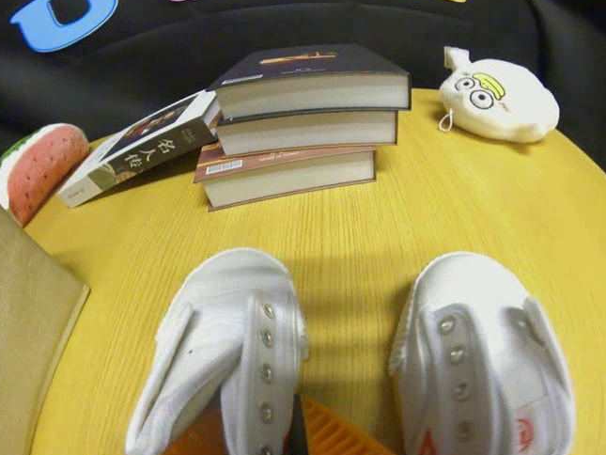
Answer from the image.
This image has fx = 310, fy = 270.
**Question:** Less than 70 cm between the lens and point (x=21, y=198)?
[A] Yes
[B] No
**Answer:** [A]

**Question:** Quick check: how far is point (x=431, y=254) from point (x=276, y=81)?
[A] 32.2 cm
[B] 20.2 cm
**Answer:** [B]

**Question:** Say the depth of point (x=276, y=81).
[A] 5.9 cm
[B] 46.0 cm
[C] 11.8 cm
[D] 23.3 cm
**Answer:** [D]

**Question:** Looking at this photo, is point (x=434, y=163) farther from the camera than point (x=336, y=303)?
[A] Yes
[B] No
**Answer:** [A]

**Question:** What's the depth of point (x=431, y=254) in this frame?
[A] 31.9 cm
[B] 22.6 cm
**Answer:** [B]

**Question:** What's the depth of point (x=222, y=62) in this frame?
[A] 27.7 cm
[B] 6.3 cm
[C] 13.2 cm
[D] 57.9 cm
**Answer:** [D]

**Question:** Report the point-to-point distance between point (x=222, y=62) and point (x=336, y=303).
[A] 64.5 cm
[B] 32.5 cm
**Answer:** [A]

